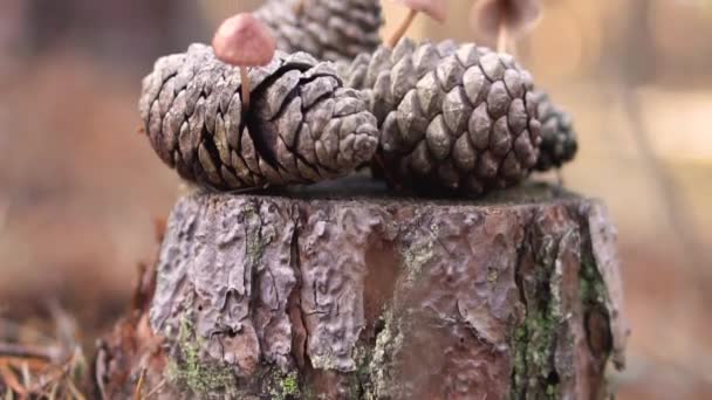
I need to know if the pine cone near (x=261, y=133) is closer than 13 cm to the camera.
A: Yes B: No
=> B: No
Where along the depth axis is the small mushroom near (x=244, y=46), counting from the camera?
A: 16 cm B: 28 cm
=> B: 28 cm
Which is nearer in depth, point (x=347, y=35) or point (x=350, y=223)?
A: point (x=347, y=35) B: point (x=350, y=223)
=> B: point (x=350, y=223)
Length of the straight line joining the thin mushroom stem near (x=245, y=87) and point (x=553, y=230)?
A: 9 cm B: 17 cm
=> A: 9 cm
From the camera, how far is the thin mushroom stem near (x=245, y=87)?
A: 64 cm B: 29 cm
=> B: 29 cm
